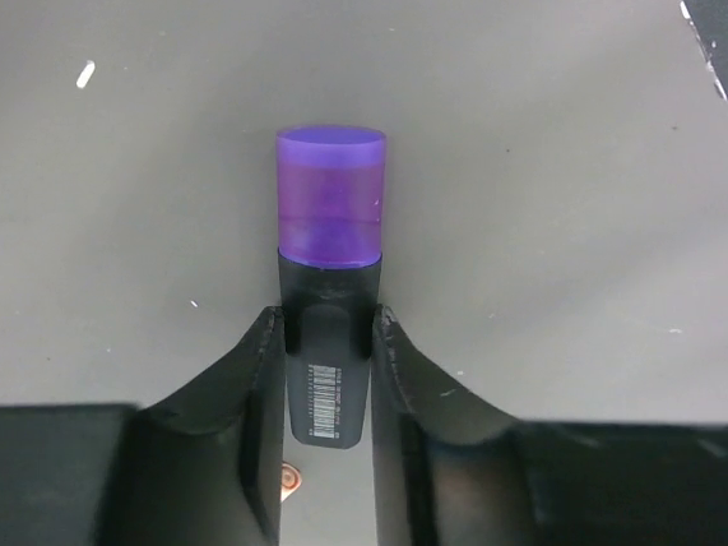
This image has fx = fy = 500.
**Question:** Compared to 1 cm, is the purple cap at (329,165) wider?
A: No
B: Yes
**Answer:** B

